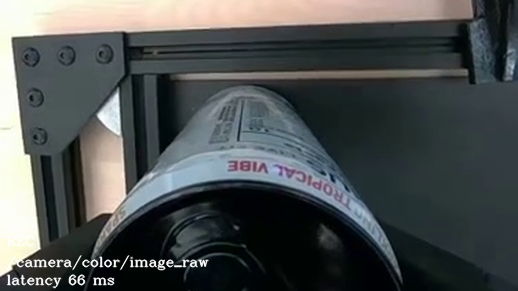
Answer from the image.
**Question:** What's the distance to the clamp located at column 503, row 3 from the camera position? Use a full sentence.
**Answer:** In this image, the depth of the clamp located at column 503, row 3 is roughly 0.175 m.

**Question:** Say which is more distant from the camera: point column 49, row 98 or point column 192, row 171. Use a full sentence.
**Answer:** Of the pair point column 49, row 98 and point column 192, row 171, the one farther out is point column 49, row 98.

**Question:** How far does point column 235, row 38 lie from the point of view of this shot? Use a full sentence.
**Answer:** From the lens, point column 235, row 38 is about 0.198 m away.

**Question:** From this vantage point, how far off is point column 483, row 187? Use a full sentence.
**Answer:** From the lens, point column 483, row 187 is about 0.219 m away.

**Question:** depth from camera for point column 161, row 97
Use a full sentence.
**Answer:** Along the camera's viewing axis, point column 161, row 97 is 0.213 m out.

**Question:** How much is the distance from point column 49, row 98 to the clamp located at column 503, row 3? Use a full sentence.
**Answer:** Taking depth into account, point column 49, row 98 and the clamp located at column 503, row 3 are 0.195 m apart.

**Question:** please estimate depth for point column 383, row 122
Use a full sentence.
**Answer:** The camera is separated from point column 383, row 122 by 0.218 m.

